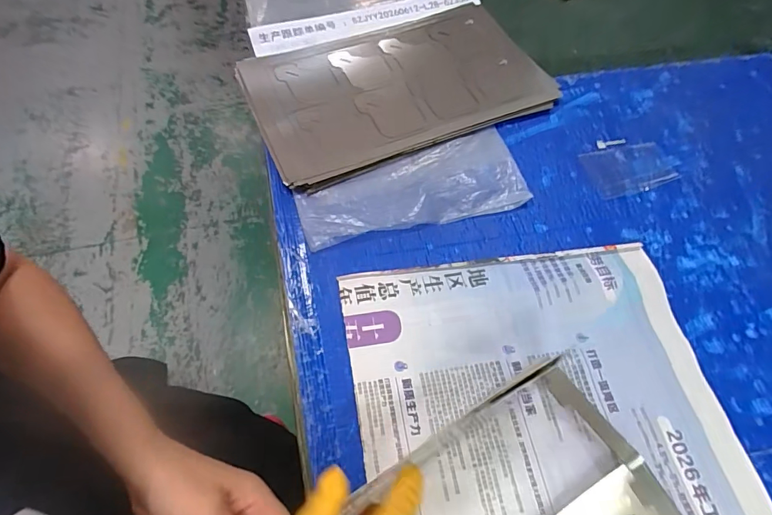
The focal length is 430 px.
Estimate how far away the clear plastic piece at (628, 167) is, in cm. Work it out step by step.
Endpoints: (589, 180), (667, 157)
Real span ≈ 8.3 cm
Span in the image = √((667 − 589)² + (180 − 157)²) = 81 px
Distance from the camera = focal length × real span ÷ span in the image = 430 × 8.3 ÷ 81 = 44.1 cm
